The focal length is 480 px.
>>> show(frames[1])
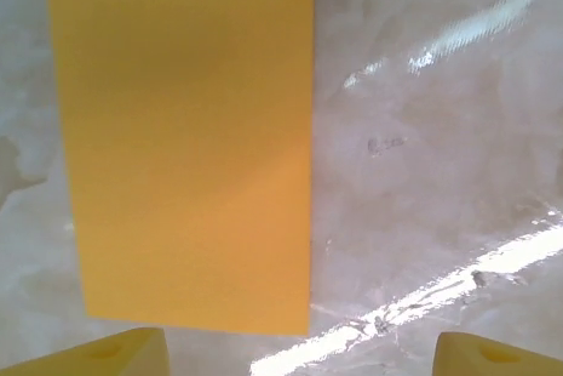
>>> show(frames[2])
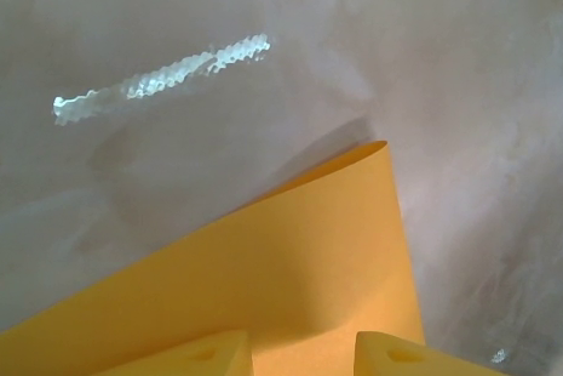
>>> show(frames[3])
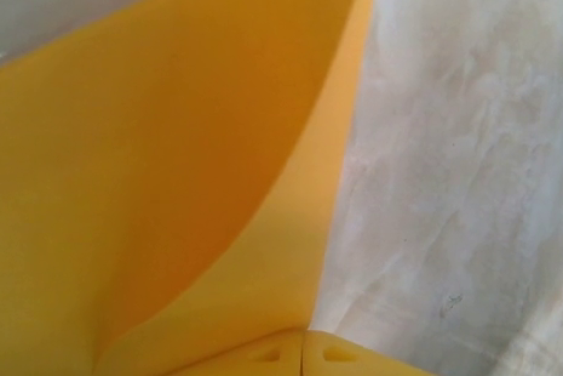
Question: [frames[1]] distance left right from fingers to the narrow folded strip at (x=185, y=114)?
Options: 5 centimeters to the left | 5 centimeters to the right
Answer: 5 centimeters to the left

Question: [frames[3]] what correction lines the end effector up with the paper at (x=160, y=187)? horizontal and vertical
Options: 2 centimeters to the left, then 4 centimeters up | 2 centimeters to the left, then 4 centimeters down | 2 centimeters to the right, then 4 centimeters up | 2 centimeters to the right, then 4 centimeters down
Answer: 2 centimeters to the left, then 4 centimeters up

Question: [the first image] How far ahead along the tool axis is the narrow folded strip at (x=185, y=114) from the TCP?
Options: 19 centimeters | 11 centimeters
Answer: 11 centimeters

